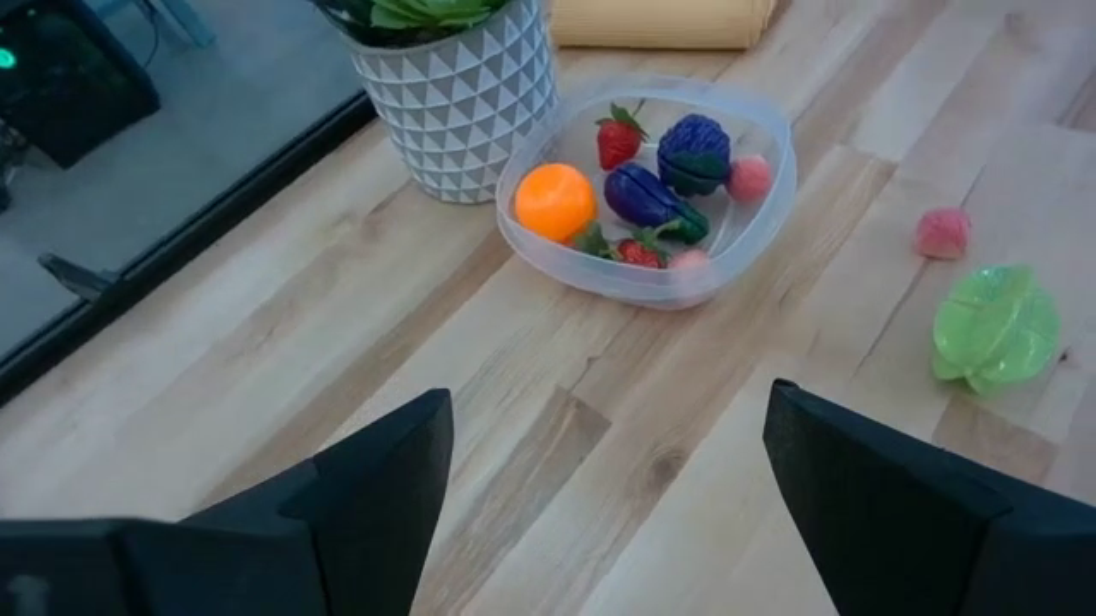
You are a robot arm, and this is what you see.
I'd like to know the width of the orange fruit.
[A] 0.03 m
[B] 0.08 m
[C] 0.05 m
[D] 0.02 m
C
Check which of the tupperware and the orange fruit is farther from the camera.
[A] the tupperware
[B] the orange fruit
A
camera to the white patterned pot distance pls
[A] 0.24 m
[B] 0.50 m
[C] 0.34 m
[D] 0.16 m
C
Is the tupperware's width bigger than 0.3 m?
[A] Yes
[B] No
B
